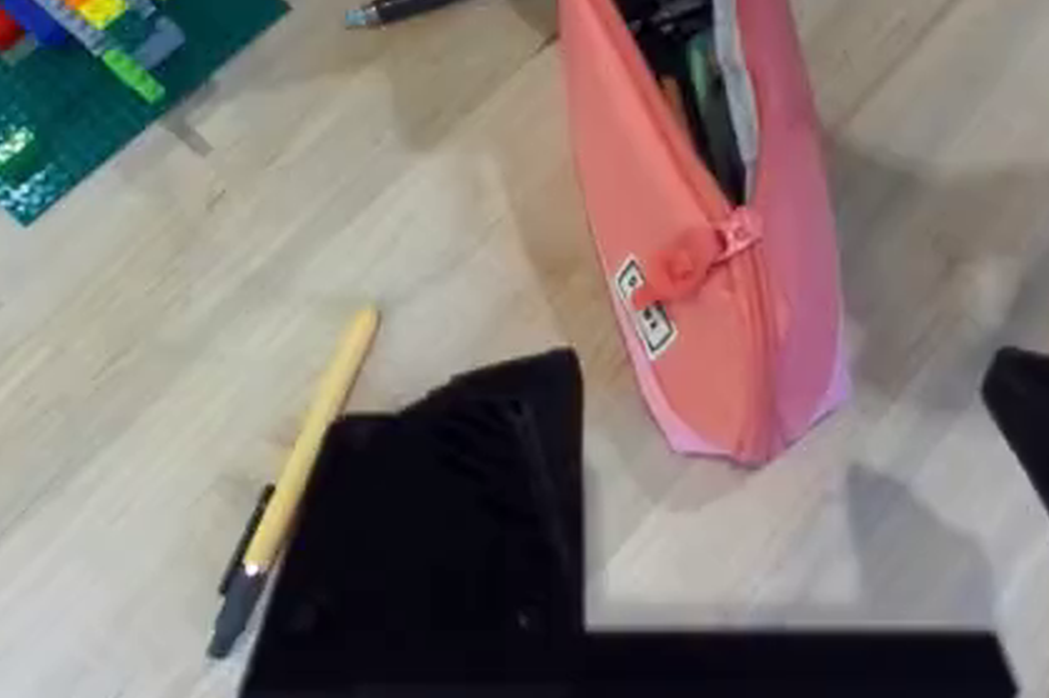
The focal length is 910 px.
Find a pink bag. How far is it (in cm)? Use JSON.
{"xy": [717, 266], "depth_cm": 29.3}
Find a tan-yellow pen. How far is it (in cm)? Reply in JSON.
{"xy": [244, 586], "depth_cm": 34.1}
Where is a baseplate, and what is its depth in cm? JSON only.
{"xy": [53, 98], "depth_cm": 43.1}
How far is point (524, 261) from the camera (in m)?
0.397
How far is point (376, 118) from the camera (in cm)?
42.7
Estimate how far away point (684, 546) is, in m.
0.349
